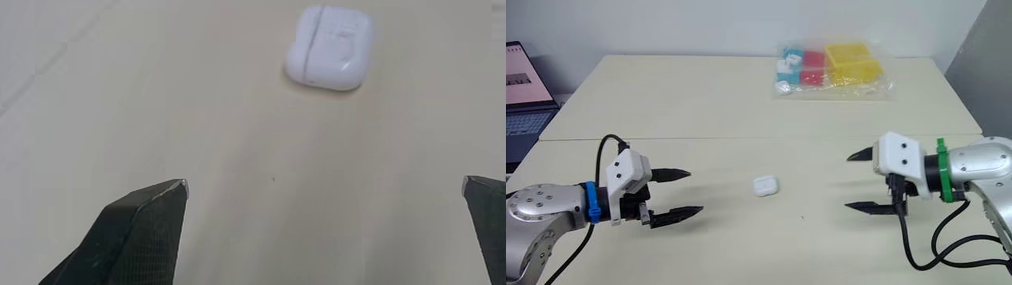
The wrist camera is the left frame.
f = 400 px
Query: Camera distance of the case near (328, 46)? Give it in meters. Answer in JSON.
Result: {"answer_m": 0.218}
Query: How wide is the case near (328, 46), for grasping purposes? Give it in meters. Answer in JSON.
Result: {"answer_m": 0.042}
